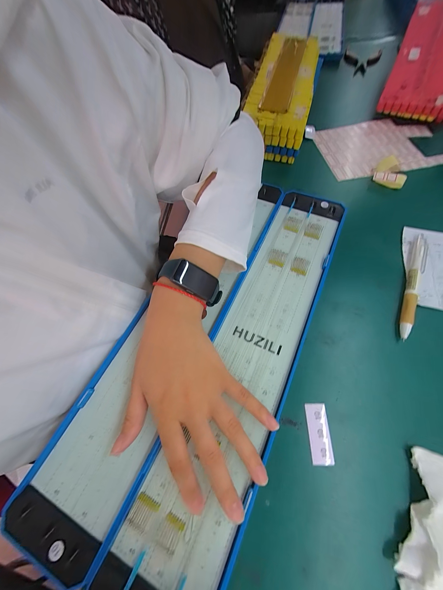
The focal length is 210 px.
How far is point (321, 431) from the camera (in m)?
0.19
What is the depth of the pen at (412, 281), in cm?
24.3
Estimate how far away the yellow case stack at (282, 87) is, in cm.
39.5
